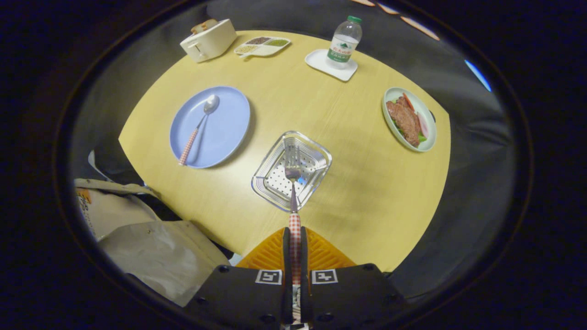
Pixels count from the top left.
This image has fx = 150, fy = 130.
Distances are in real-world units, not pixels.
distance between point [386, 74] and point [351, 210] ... 18.9 inches
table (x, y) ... [357, 193]
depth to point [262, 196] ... 11.3 inches
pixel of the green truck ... green truck not visible
